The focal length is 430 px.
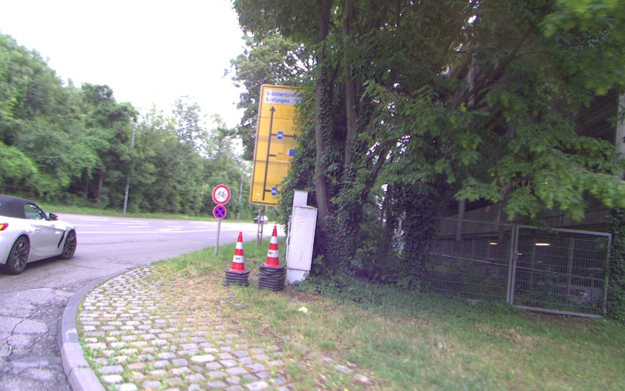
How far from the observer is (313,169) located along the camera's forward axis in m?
11.2

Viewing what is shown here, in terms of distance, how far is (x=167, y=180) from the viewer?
1968 inches

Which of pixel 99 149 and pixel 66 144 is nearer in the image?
pixel 66 144

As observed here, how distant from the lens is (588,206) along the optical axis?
15.2 feet

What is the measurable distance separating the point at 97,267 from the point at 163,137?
3633 centimetres

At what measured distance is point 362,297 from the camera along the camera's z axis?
339 inches

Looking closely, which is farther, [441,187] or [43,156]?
[43,156]

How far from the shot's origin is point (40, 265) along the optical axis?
8.61 meters

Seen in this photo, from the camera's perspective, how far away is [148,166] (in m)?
41.9

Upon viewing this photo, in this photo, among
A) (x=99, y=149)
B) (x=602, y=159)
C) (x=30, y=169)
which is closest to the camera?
(x=602, y=159)

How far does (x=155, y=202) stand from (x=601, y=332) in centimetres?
4579

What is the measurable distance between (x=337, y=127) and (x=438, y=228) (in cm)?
357

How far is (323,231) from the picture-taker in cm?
954

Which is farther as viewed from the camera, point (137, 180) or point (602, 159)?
point (137, 180)

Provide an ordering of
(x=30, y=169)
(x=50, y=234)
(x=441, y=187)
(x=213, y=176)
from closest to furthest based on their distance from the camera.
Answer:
1. (x=50, y=234)
2. (x=441, y=187)
3. (x=30, y=169)
4. (x=213, y=176)

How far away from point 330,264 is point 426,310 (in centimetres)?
231

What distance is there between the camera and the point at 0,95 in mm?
30935

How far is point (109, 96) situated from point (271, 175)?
21.8m

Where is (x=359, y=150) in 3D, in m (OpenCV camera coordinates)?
(1.03, -0.93, 9.43)

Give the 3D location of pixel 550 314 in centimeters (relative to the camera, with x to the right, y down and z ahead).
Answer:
(533, 257, 965)

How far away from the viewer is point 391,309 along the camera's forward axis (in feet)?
25.8

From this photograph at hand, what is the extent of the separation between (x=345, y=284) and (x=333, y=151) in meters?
3.34

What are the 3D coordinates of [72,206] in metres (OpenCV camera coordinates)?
(-19.46, 0.89, 33.99)
